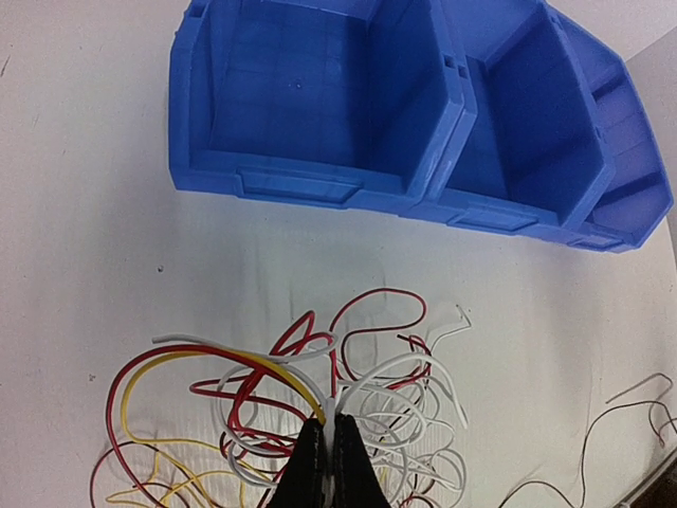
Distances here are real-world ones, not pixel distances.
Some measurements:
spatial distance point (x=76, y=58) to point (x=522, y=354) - 47.8 centimeters.
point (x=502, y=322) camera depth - 28.6 centimeters.
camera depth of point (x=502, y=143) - 32.8 centimeters.
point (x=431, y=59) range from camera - 19.1 centimeters.
